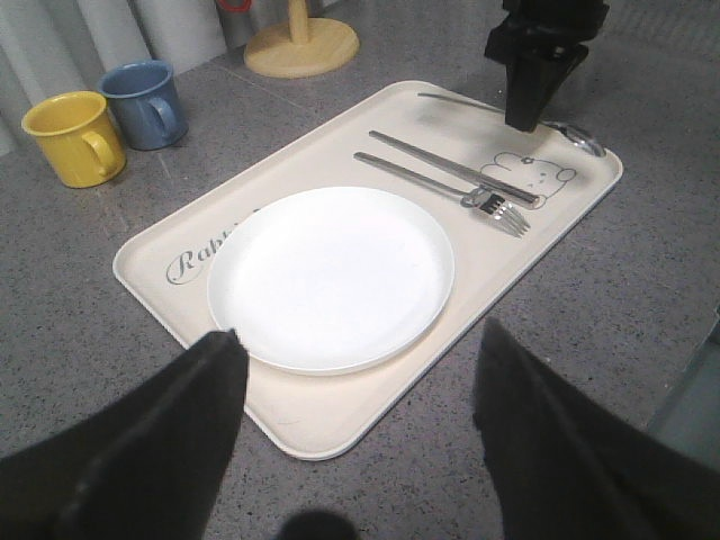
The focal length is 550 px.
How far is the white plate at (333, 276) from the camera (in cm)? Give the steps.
Actual span ≈ 18.4 cm
Edges: (208, 280), (452, 280)
Span in the image = 452 - 208 = 244 px
Depth = focal length × actual span / span in the image = 550 × 18.4 / 244 = 41.5 cm
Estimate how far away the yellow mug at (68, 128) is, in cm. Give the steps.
Actual span ≈ 9.3 cm
Edges: (57, 96), (89, 186)
Span in the image = √((89 - 57)² + (186 - 96)²) = 96 px
Depth = focal length × actual span / span in the image = 550 × 9.3 / 96 = 53.3 cm
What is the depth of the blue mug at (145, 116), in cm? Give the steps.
Actual span ≈ 9.1 cm
Edges: (131, 64), (154, 148)
Span in the image = √((154 - 131)² + (148 - 64)²) = 87 px
Depth = focal length × actual span / span in the image = 550 × 9.1 / 87 = 57.5 cm
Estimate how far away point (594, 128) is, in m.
0.54
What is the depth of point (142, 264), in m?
0.46
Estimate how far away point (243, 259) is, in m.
0.44
